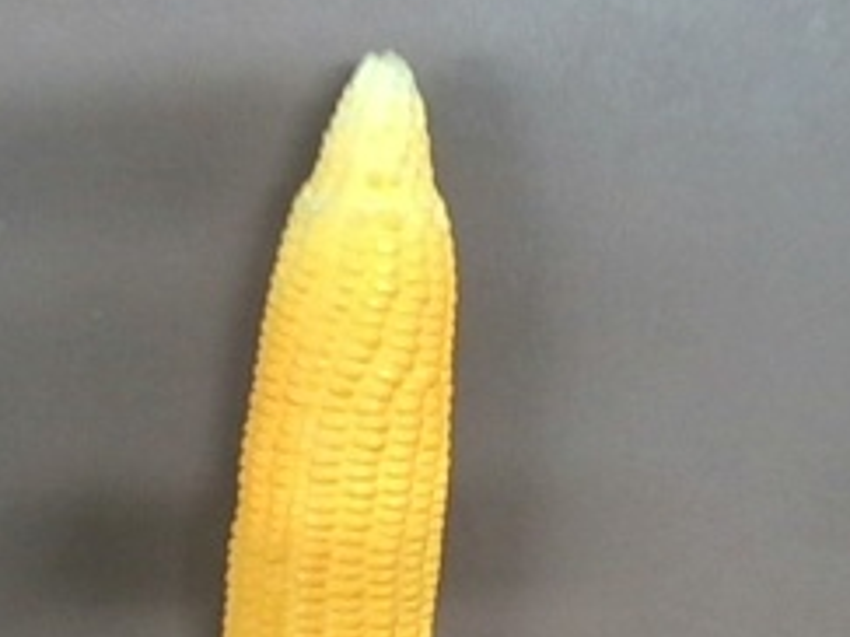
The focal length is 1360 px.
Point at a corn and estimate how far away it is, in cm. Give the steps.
Location: (344, 463)
Edge pixels: (243, 469), (445, 487)
Apparent size = sqrt((445 - 243)^2 + (487 - 469)^2) = 203 px
Physical size: about 4.6 cm
Distance = focal length * physical size / apparent size = 1360 * 4.6 / 203 = 30.8 cm
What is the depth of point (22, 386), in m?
0.335
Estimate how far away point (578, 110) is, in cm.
31.2
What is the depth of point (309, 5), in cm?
30.7
